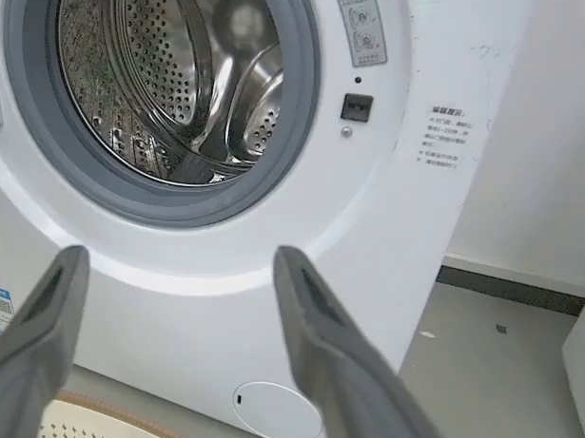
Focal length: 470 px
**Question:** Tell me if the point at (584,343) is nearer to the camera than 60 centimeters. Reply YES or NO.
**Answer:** NO

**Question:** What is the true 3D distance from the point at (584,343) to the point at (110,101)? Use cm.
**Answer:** 84.1

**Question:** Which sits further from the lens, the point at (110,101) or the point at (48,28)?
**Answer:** point at (110,101)

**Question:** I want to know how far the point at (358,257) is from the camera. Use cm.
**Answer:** 46.0

